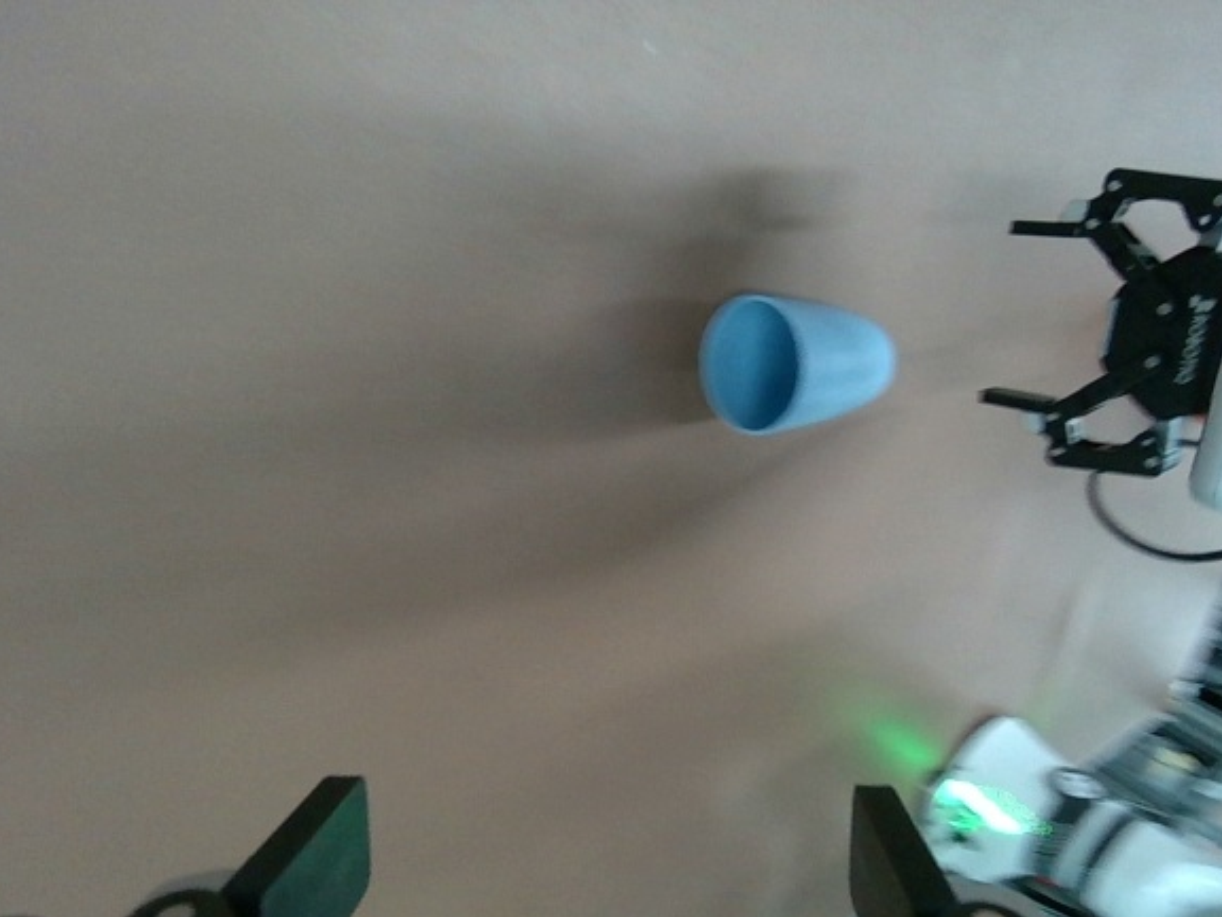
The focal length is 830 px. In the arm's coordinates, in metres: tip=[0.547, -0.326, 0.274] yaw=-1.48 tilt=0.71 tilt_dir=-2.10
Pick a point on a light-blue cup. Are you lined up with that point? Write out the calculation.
Light-blue cup: pixel (836, 359)
Where the gripper would land, going straight down: (280, 434)
Offset right in the picture: about 0.282 m
Offset up in the picture: about -0.004 m
Picture right, in the arm's axes = (cos(yaw), sin(yaw)) = (cos(-1.48), sin(-1.48)) = (0.091, -0.996)
Picture up, in the arm's axes = (-sin(yaw), cos(yaw)) = (0.996, 0.091)
Move = offset right * picture right + offset up * picture up = 0.282 * (0.091, -0.996) + (-0.004) * (0.996, 0.091) = (0.022, -0.281) m
Goal = tip + move = (0.547, -0.326) + (0.022, -0.281) = (0.569, -0.607) m
Length of the move = sqrt(0.022^2 + (-0.281)^2) = 0.282 m
Lined up (within 0.02 m)? 0.282 >= 0.02, so no
